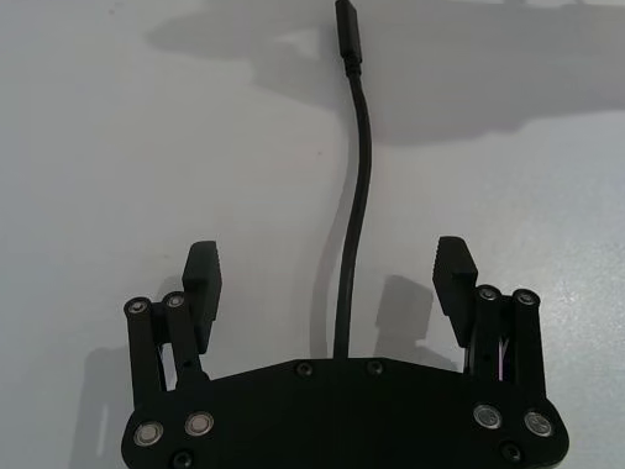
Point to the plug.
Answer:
(346, 29)

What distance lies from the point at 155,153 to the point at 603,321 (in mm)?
198

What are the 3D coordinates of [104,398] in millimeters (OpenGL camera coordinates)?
(-79, -62, -183)

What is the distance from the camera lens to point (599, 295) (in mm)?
188

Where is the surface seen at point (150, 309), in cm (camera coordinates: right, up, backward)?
(-4.9, -2.2, -14.6)

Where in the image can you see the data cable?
(364, 161)

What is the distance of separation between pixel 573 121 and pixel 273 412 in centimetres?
19.0

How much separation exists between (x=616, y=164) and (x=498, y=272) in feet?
0.242

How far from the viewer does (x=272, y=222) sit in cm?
20.6

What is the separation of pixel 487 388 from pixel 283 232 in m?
0.116

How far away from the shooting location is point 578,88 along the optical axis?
22.1 centimetres

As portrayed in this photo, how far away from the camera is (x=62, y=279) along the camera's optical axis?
204 millimetres

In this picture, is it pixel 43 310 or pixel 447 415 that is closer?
pixel 447 415

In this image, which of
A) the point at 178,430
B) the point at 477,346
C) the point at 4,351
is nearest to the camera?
the point at 178,430

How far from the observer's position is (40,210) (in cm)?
21.2

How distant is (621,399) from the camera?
0.574ft

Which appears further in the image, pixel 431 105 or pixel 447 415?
pixel 431 105

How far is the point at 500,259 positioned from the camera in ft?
0.639

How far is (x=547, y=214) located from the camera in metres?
0.200
